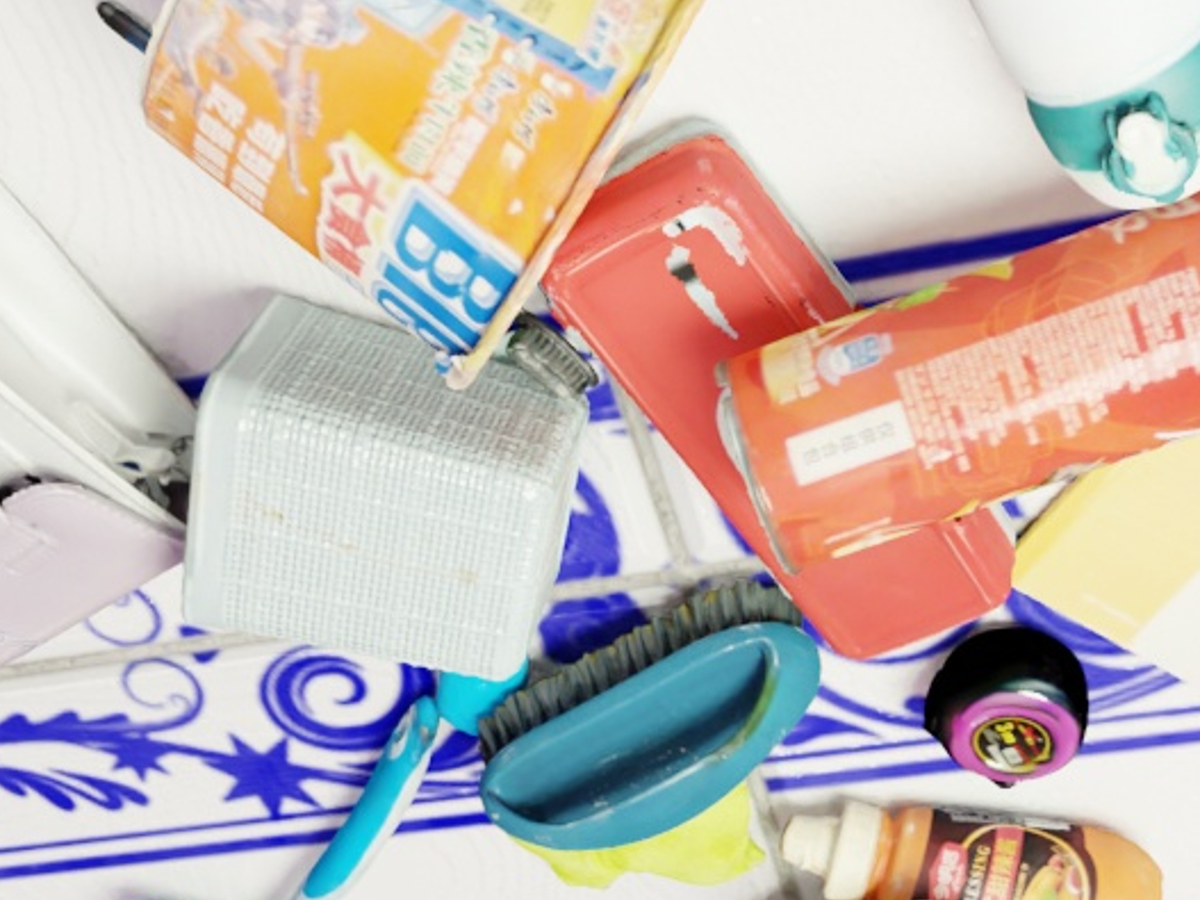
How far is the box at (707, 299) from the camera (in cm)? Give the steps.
Edge pixels: (608, 177), (970, 623)
Actual size across the view ~ 19.1 cm
Size in the image = sqrt((970 - 608)**2 + (623 - 177)**2) = 574 px
Focal length ~ 2090 px
Distance from the camera = focal length * actual size / size in the image = 2090 * 19.1 / 574 = 69.5 cm
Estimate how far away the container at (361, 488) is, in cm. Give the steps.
Edge pixels: (192, 452), (569, 521)
Actual size across the view ~ 12.6 cm
Size in the image = sqrt((569 - 192)**2 + (521 - 452)**2) = 383 px
Distance from the camera = focal length * actual size / size in the image = 2090 * 12.6 / 383 = 68.8 cm
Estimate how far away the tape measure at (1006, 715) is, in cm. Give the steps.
Edge pixels: (924, 705), (1089, 705)
Actual size across the view ~ 6.1 cm
Size in the image = 1089 - 924 = 165 px
Distance from the camera = focal length * actual size / size in the image = 2090 * 6.1 / 165 = 77.3 cm
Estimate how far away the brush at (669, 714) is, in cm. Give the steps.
Edge pixels: (488, 814), (814, 641)
Actual size across the view ~ 13.6 cm
Size in the image = sqrt((814 - 488)**2 + (814 - 641)**2) = 369 px
Distance from the camera = focal length * actual size / size in the image = 2090 * 13.6 / 369 = 77.0 cm
